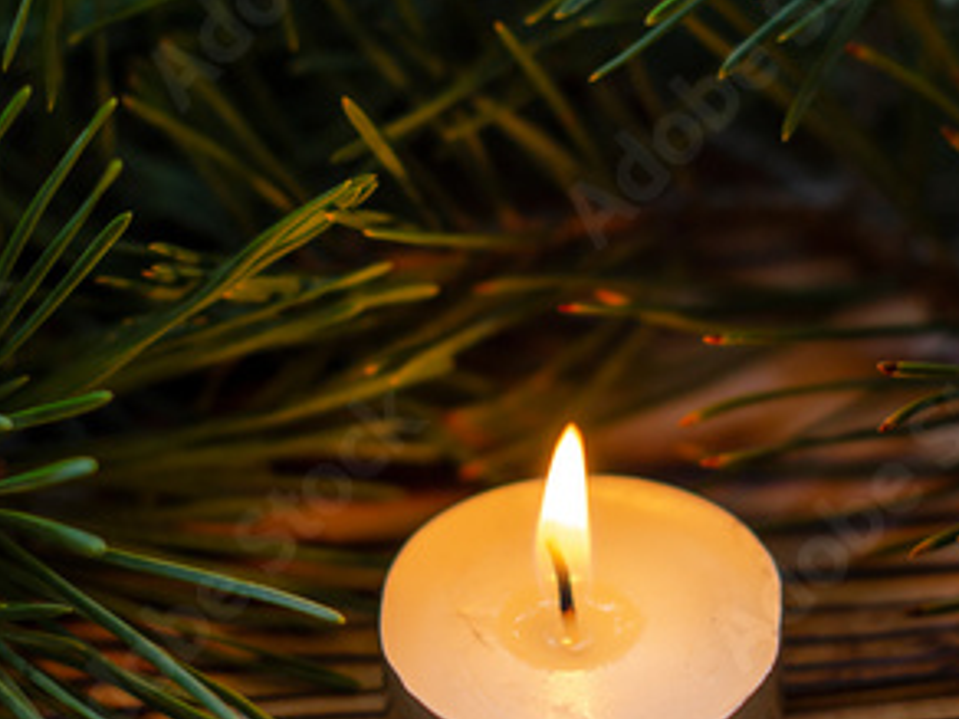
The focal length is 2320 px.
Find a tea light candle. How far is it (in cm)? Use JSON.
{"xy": [582, 658], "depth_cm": 22.4}
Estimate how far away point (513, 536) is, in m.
0.241
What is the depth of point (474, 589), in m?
0.233
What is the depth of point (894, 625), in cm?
23.9
